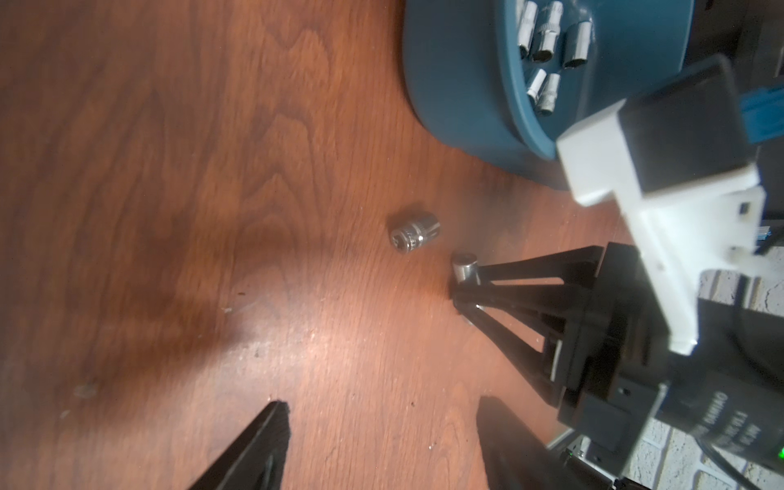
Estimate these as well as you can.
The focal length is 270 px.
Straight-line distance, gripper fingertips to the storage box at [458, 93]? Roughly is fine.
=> About 5 in straight-line.
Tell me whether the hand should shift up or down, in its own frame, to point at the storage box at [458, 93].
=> Go up.
